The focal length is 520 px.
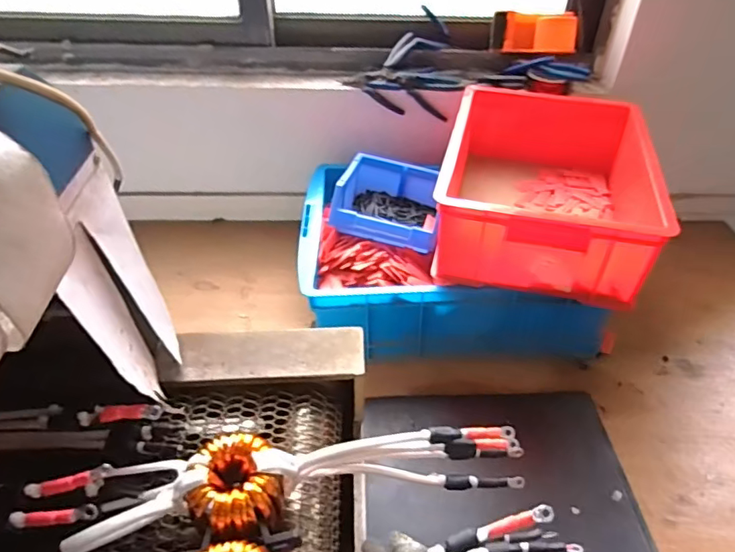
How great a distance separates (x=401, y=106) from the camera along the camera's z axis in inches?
39.75

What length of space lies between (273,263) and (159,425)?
0.605 metres

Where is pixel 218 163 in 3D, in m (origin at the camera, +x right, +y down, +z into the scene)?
(-0.318, -0.241, 1.131)

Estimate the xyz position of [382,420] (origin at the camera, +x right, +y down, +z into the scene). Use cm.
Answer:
(2.3, 22.1, 78.2)

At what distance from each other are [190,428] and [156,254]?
60.6cm

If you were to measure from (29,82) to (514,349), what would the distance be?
0.710m

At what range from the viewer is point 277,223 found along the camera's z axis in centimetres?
123.7

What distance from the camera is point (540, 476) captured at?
0.702 m

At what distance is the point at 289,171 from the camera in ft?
3.827

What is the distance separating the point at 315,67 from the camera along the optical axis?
105.3cm

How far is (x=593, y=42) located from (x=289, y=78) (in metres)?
0.613

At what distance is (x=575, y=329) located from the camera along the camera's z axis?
2.626 ft

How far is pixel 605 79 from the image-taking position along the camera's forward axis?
1012mm

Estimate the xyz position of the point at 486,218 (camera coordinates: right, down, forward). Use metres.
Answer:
(0.159, -0.077, 0.683)

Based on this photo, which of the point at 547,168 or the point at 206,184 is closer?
the point at 547,168

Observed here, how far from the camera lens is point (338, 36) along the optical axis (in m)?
1.054

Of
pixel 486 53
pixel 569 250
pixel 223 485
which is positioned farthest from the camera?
pixel 486 53

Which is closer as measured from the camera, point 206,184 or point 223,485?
point 223,485

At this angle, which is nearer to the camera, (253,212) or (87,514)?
(87,514)

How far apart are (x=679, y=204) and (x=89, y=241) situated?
3.975 feet

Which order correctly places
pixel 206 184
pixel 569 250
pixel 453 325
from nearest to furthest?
pixel 569 250, pixel 453 325, pixel 206 184

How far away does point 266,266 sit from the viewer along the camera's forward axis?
3.574 ft

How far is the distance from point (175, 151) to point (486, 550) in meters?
0.954
